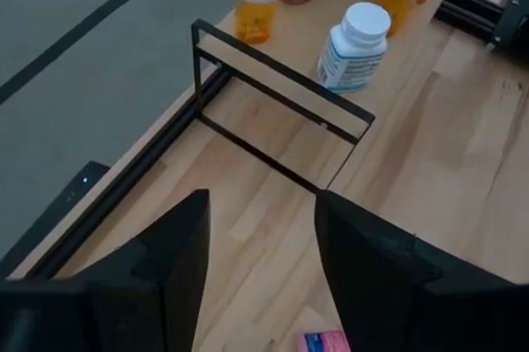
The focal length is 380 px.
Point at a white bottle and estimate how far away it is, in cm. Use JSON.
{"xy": [355, 48], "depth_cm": 33.4}
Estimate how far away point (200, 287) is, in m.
0.091
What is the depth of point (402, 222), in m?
0.480
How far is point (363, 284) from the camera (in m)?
0.078
